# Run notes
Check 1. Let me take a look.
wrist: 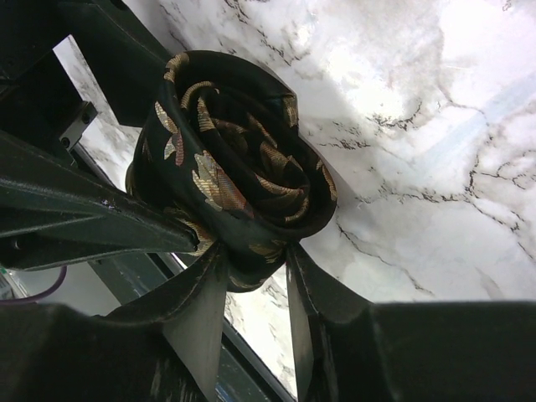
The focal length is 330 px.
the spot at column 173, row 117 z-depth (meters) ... 0.115
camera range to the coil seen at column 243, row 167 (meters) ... 0.118
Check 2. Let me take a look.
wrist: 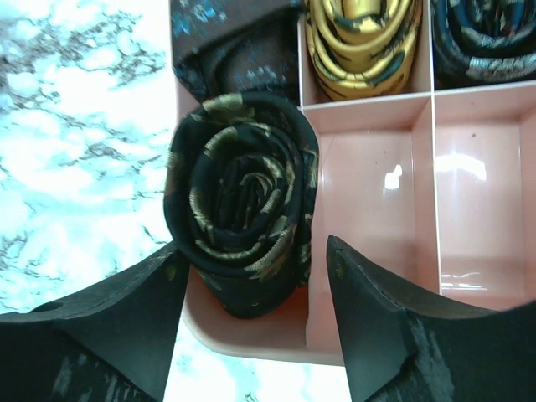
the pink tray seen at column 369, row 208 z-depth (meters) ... 0.216
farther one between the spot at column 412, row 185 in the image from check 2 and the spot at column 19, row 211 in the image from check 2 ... spot at column 19, row 211 in the image from check 2
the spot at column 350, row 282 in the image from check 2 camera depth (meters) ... 0.107
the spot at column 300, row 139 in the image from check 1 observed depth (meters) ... 0.150
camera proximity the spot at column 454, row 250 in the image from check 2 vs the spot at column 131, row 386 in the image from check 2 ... spot at column 131, row 386 in the image from check 2
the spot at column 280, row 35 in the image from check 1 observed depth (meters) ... 0.145
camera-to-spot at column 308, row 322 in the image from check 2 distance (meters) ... 0.162
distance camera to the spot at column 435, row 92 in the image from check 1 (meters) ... 0.119
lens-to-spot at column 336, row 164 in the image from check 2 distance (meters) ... 0.221
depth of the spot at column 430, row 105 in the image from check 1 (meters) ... 0.122
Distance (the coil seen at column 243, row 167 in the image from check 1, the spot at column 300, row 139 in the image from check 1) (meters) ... 0.043
